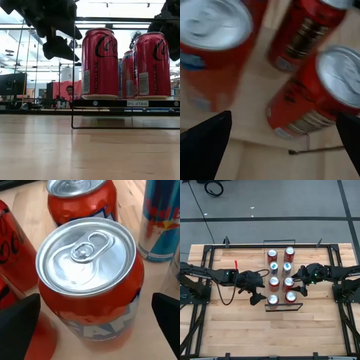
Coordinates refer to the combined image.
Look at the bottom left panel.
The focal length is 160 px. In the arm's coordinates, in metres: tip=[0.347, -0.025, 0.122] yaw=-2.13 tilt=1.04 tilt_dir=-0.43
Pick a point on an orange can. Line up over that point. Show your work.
Orange can: at (89, 280)
Where the gripper would land: (98, 298)
Gap right in the picture ≈ -0.001 m
Gap up in the picture ≈ -0.006 m (measured parallel to the ground, though from here the point appears above the landing spot)
Picture right, in the arm's axes = (cos(yaw), sin(yaw)) = (cos(-2.13), sin(-2.13)) = (-0.531, -0.848)
Picture up, in the arm's axes = (-sin(yaw), cos(yaw)) = (0.848, -0.531)
Move = gap right × picture right + gap up × picture up = -0.001 × (-0.531, -0.848) + (-0.006) × (0.848, -0.531) = (-0.005, 0.004) m
Goal = tip + move = (0.347, -0.025) + (-0.005, 0.004) = (0.342, -0.021) m
Length of the move = √((-0.005)² + 0.004²) = 0.006 m
Already lined up (within 0.02 m)? 0.006 < 0.02, so yes
